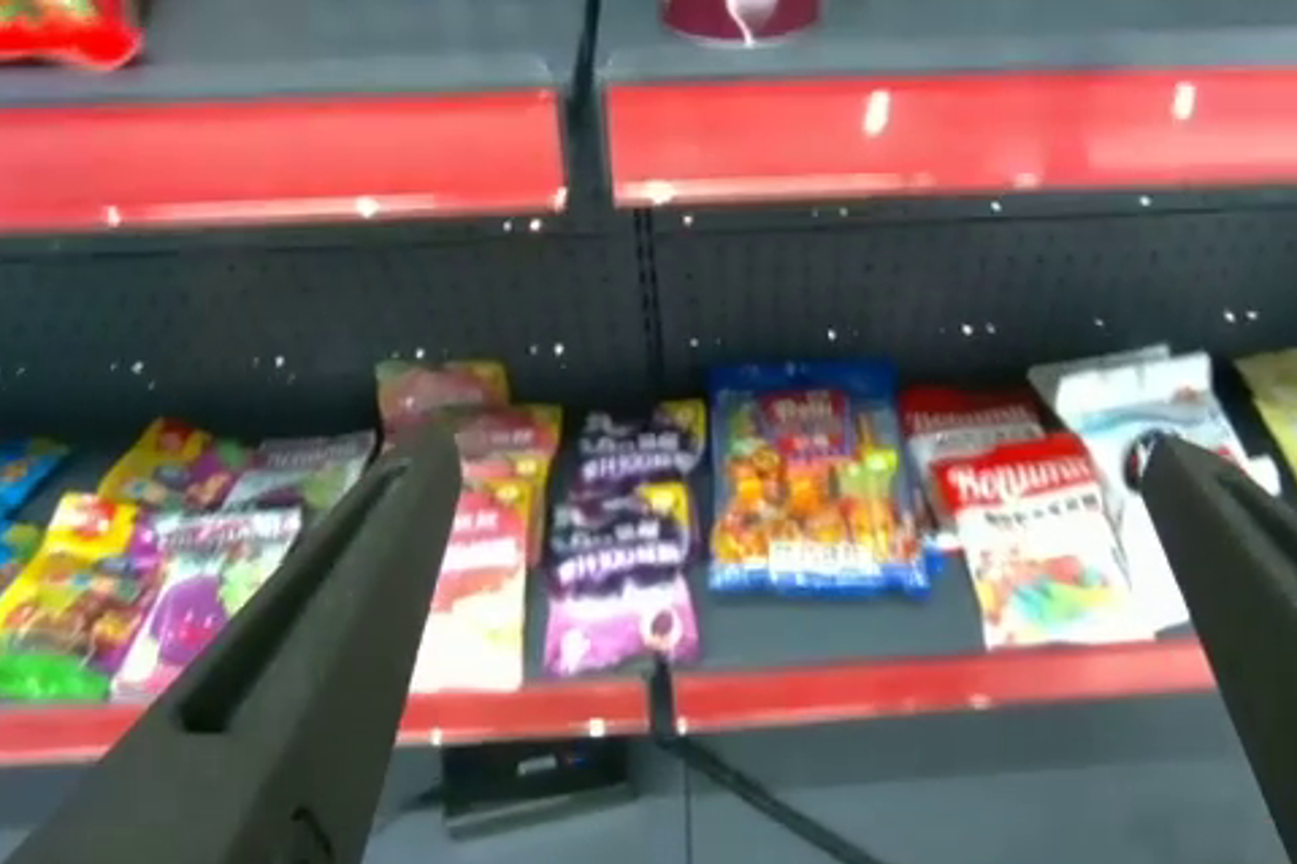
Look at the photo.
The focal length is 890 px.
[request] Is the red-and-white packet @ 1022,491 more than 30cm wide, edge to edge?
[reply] no
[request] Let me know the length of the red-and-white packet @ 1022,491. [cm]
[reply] around 15.6cm
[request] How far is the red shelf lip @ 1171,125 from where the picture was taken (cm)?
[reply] around 32.4cm
